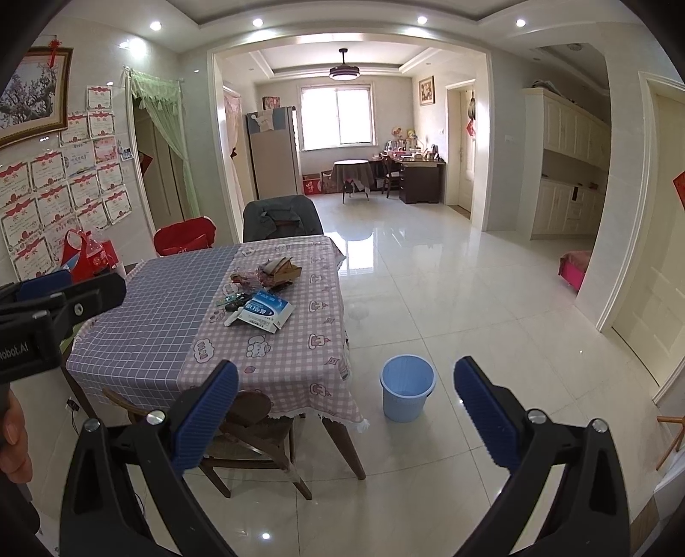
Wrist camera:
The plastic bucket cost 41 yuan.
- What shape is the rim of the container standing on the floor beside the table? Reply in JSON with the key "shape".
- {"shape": "round"}
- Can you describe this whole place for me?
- This is a bright home interior with glossy pale floor tiles and a dining table in the foreground covered with checked cloths. Certificates hang on the left wall, and a wide opening leads to a back area with a window, a fridge and a cluttered desk. Parts of a black gripper with blue pads frame the view.
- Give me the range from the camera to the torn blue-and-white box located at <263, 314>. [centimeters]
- 67 cm.
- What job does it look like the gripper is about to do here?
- It looks set to clear the litter off the table, perhaps into the bin on the floor.
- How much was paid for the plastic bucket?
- 41 yuan
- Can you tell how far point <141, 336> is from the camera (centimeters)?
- 66 cm.
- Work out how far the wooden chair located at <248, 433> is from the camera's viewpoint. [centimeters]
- 53 cm.
